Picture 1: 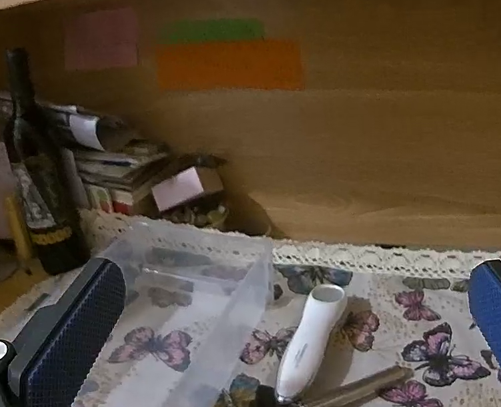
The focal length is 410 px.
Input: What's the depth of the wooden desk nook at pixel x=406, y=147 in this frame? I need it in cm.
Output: 48.3 centimetres
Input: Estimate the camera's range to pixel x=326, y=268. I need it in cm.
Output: 47.3 centimetres
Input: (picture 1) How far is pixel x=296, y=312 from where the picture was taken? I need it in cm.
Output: 42.0 centimetres
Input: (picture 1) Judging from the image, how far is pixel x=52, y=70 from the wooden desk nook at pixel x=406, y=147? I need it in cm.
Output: 56.5 centimetres
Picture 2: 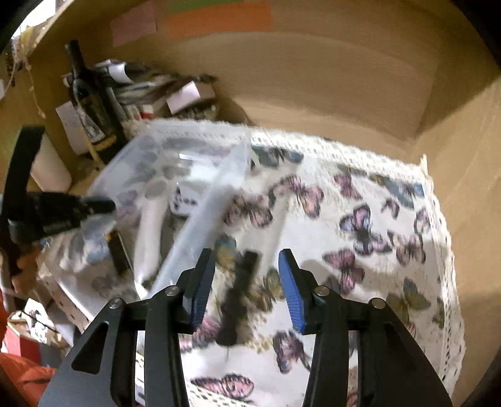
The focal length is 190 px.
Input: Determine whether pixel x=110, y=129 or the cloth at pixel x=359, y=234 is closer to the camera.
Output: the cloth at pixel x=359, y=234
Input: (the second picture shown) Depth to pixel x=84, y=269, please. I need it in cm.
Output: 19.0 centimetres
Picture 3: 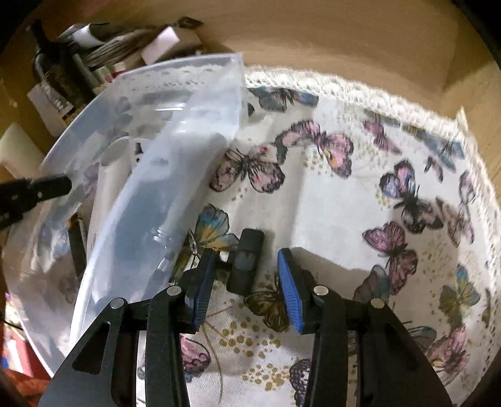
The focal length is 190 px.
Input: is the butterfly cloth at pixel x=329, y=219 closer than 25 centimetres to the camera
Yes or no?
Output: yes
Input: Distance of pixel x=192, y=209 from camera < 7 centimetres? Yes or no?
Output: no
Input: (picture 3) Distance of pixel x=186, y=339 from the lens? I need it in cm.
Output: 9.8 centimetres
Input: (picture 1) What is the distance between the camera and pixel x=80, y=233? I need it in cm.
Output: 52.5 centimetres
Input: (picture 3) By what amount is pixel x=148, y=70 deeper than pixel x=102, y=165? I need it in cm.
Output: 2.3 centimetres
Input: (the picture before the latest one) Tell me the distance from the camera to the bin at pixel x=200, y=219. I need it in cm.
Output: 16.5 centimetres
